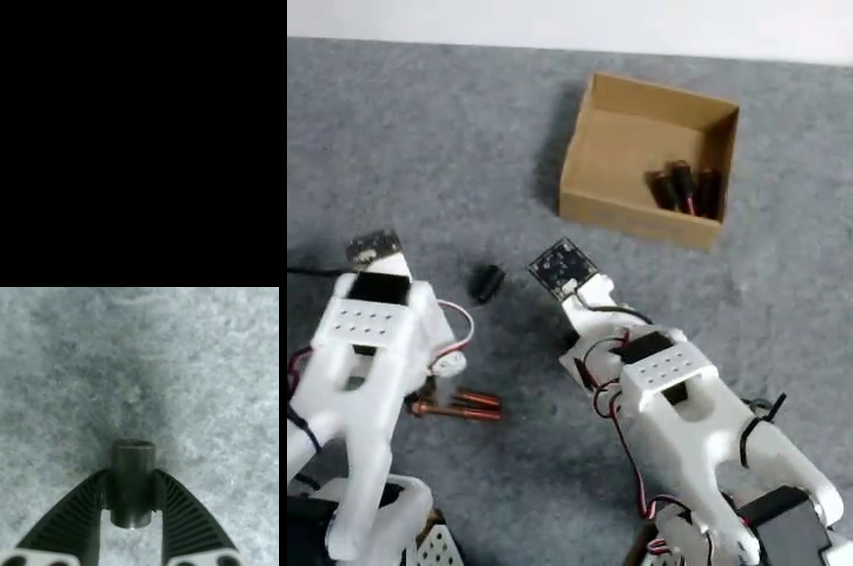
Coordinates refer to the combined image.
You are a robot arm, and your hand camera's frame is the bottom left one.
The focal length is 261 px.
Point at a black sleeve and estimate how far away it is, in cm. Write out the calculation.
Location: (132, 462)
Opposite edges: (130, 439), (130, 528)
Span in pixels = 528 - 439 = 89 px
Real span ≈ 3.8 cm
Distance from the camera = focal length * real span / span in pixels = 261 * 3.8 / 89 = 11.1 cm
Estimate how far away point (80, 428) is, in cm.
12.4
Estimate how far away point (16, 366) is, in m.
0.120
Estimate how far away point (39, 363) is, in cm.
12.1
